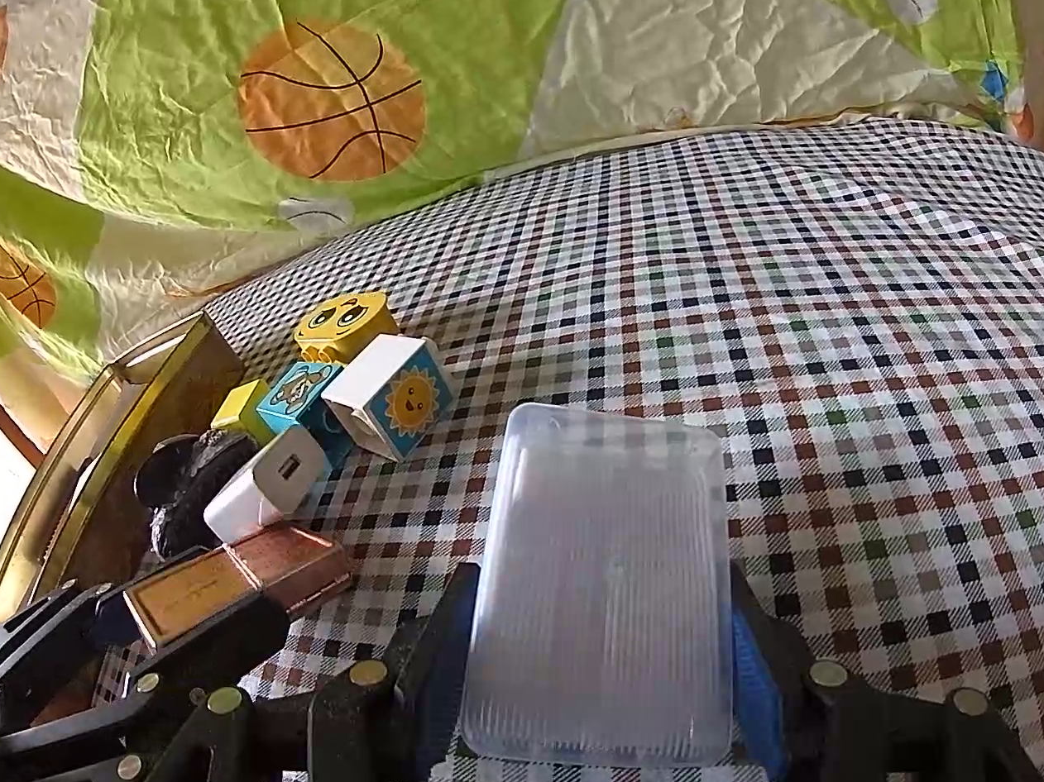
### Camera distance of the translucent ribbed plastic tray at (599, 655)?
It's about 4 in away.

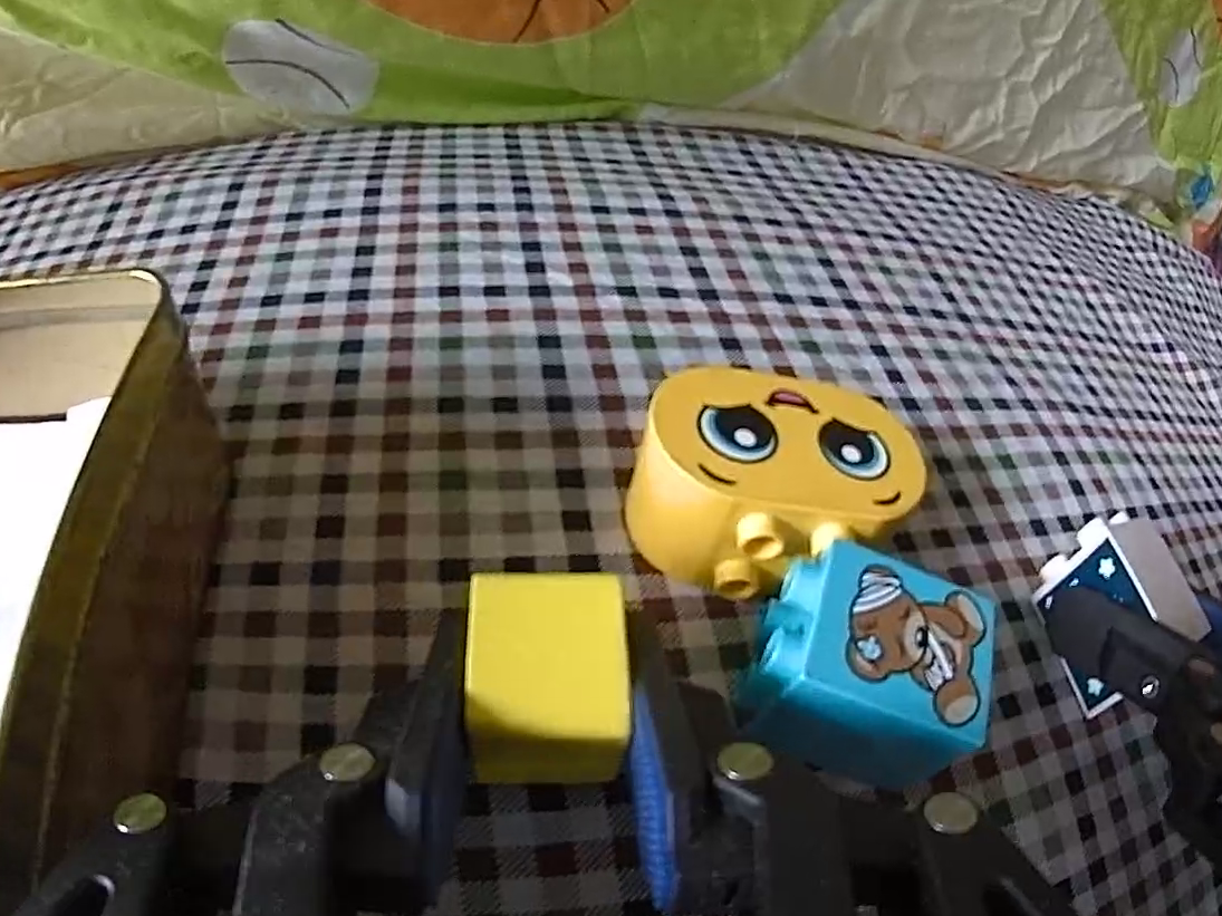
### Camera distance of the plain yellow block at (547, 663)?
It's about 4 in away.

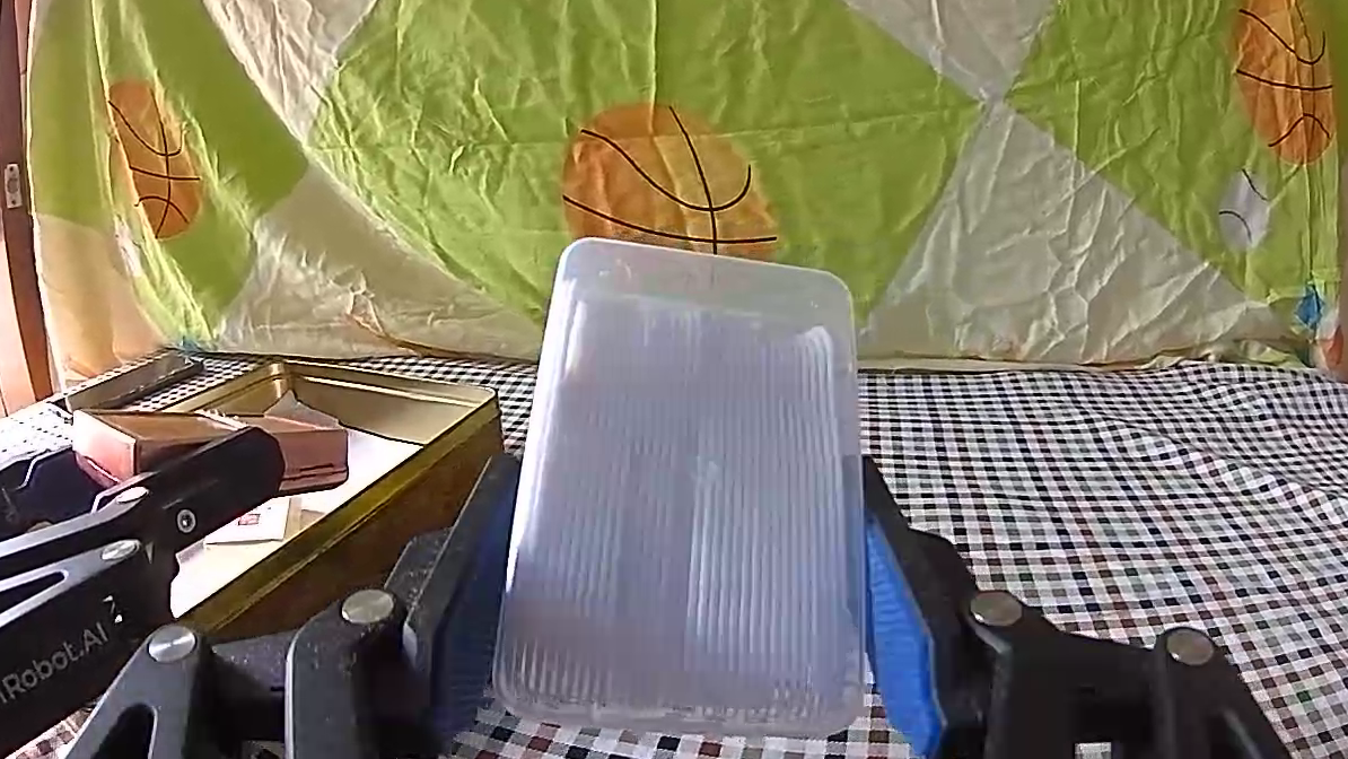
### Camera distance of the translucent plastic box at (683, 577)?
It's about 4 in away.

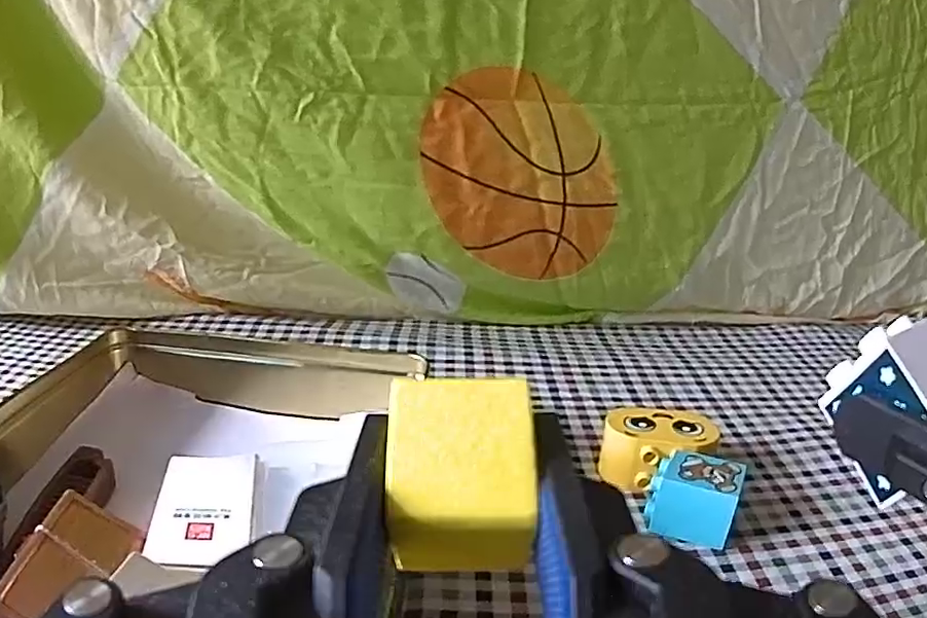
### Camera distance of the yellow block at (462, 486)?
It's about 4 in away.

